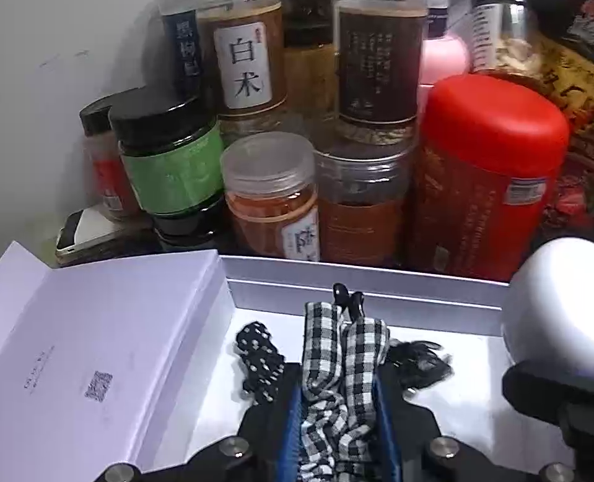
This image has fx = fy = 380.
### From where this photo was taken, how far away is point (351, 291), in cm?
Looks like 25.1 cm.

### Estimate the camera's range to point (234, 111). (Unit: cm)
25.5 cm.

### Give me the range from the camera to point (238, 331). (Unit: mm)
273 mm, roughly.

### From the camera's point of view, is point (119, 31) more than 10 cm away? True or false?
true

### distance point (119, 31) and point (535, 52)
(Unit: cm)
Roughly 34.7 cm.

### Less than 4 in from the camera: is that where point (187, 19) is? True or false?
false

